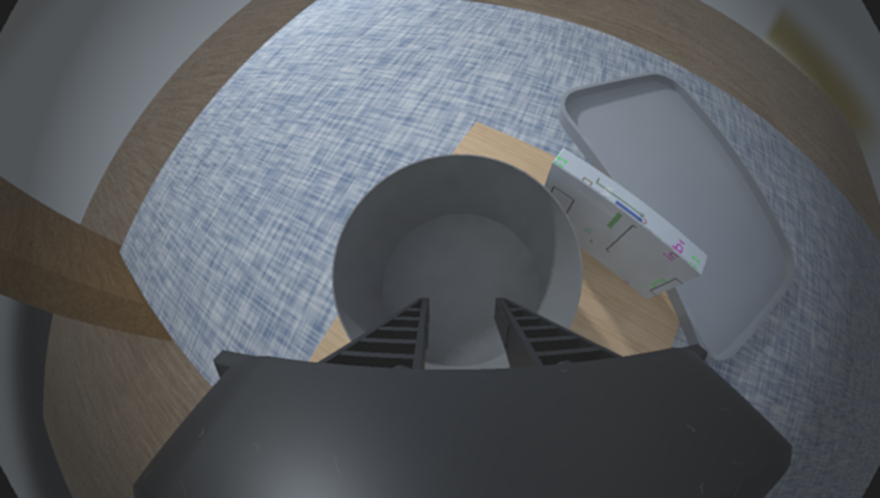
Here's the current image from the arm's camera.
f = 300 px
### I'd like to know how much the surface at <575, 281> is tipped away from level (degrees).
81 degrees

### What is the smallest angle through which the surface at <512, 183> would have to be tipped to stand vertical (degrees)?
10 degrees

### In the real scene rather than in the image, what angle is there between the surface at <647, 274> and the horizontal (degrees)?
90 degrees

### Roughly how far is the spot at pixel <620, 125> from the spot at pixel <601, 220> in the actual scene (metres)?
0.16 meters

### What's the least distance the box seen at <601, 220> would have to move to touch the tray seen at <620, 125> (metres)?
0.01 meters

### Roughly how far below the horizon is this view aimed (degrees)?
69 degrees

